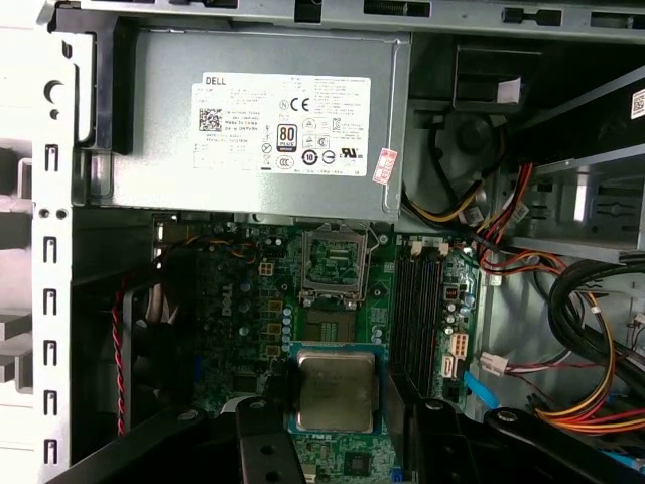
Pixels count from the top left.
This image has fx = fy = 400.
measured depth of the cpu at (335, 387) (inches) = 6
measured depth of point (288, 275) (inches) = 13
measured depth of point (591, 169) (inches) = 9
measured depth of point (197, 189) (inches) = 7
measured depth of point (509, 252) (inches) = 12
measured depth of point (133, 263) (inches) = 10
